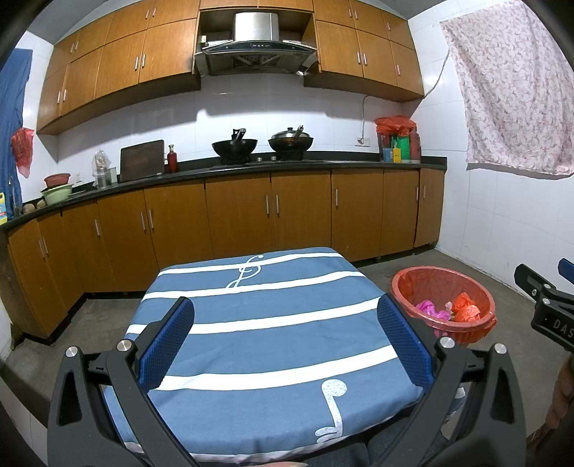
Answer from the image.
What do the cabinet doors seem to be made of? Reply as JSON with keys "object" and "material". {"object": "cabinet doors", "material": "wood or wood-look panel"}
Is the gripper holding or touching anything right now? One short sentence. No, the gripper's jaws look open and empty.
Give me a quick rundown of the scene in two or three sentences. It's a kitchen with brown wooden cabinets above and below a dark counter, and a range hood over two dark pans. A table with a blue and white striped cover stands in the middle, with a reddish tub of bags on the floor to its right. A patterned light curtain hangs on the right wall.
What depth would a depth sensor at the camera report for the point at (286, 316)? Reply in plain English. 40 centimeters.
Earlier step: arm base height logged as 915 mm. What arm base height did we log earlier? 915 mm
